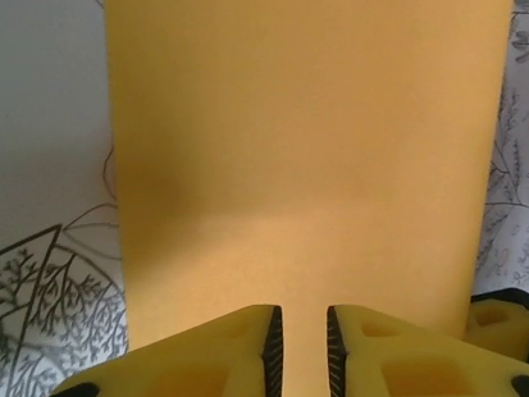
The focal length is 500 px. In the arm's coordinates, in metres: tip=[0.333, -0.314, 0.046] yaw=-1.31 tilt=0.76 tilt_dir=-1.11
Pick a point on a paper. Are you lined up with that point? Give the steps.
Paper: pixel (305, 91)
Spot straight below the gripper: (223, 269)
Offset right in the image ≈ 0.022 m
Offset up in the image ≈ 0.039 m
Image right, in the arm's axes = (cos(yaw), sin(yaw)) = (cos(-1.31), sin(-1.31)) = (0.258, -0.966)
Image up, in the arm's axes = (-sin(yaw), cos(yaw)) = (0.966, 0.258)
Move = offset right × image right + offset up × image up = 0.022 × (0.258, -0.966) + 0.039 × (0.966, 0.258) = (0.043, -0.011) m
New position = tip + move = (0.333, -0.314) + (0.043, -0.011) = (0.376, -0.325) m
Distance to move = √(0.043² + (-0.011)²) = 0.044 m
Lined up (within 0.02 m)? 0.044 ≥ 0.02, so no
